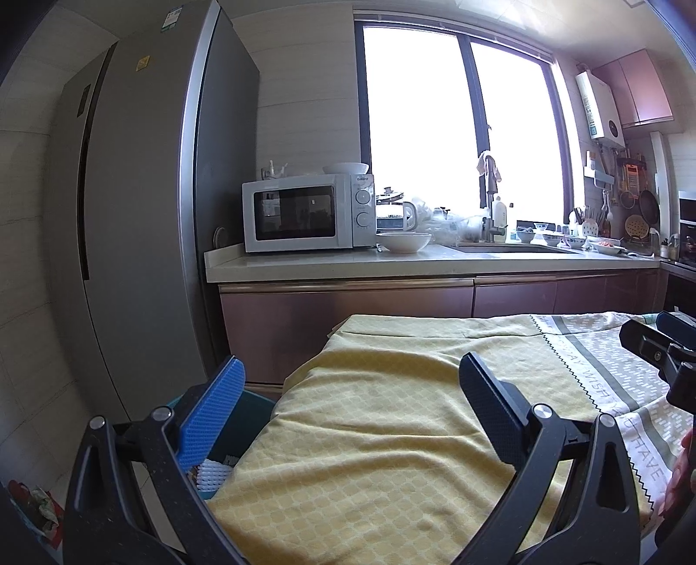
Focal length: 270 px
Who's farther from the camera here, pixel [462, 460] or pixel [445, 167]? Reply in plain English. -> Given pixel [462, 460] and pixel [445, 167], the farther one from the lens is pixel [445, 167].
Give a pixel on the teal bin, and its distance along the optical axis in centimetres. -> [255, 415], 35.2 centimetres
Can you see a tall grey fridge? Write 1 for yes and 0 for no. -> 1
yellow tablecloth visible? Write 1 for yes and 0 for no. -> 1
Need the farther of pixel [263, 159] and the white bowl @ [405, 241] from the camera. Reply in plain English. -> Seen from the camera, of pixel [263, 159] and the white bowl @ [405, 241] the further one is pixel [263, 159].
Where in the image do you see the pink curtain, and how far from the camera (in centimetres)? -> I can't tell, because I don't see any pink curtain.
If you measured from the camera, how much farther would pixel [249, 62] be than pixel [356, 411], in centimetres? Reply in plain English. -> Relative to the camera, pixel [249, 62] is deeper than pixel [356, 411] by 59.7 centimetres.
